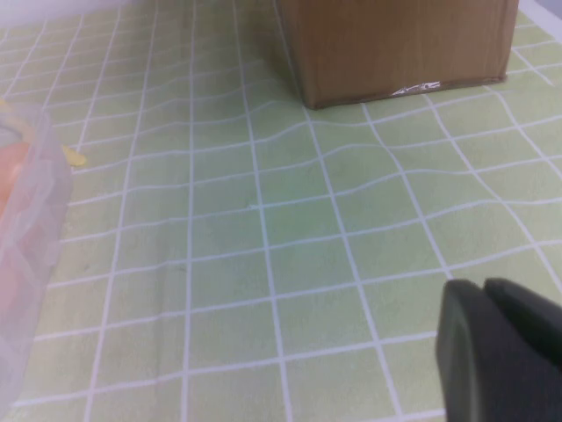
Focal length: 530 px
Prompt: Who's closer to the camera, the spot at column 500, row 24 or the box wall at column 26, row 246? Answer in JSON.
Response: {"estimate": "box wall at column 26, row 246"}

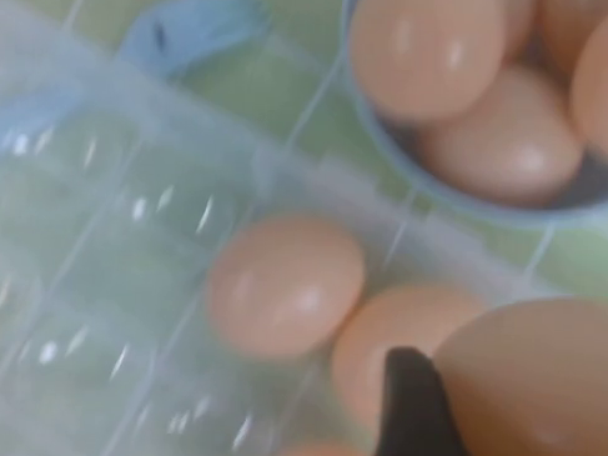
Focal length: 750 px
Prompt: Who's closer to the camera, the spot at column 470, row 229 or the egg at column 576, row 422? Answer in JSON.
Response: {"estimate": "egg at column 576, row 422"}

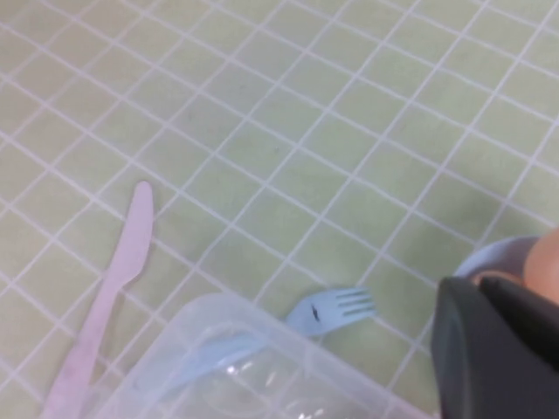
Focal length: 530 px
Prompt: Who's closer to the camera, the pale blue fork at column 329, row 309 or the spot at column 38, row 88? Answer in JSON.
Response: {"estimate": "pale blue fork at column 329, row 309"}

